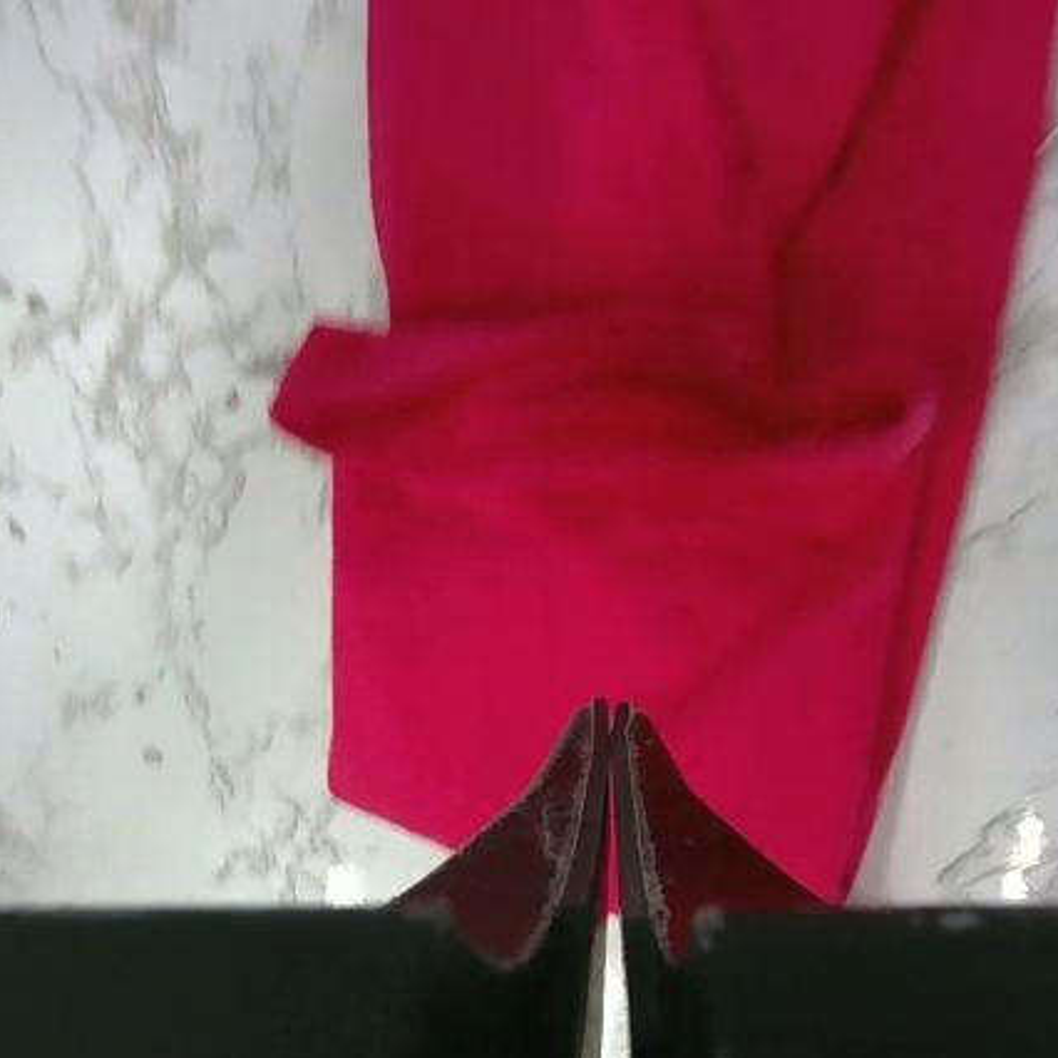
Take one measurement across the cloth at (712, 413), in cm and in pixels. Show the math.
Physical span ≈ 18.4 cm
Edge pixels: (316, 329), (966, 468)
Span in pixels = √((966 - 316)² + (468 - 329)²) = 665 px
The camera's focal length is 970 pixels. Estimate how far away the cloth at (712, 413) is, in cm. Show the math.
Depth = focal length · physical span / span in pixels = 970 · 18.4 / 665 = 26.8 cm
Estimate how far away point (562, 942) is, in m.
0.066
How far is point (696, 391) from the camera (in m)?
0.245
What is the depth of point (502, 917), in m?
0.075
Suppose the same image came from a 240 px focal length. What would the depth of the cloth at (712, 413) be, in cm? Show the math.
Depth = focal length · physical span / span in pixels = 240 · 18.4 / 665 = 6.6 cm
